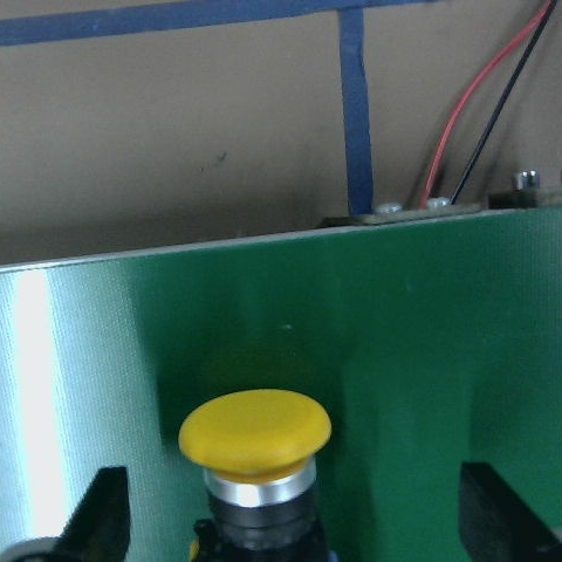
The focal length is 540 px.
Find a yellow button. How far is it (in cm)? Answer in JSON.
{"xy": [254, 436], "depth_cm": 13.7}
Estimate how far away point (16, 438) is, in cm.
16.4
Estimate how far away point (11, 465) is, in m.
0.17
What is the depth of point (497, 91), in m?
0.22
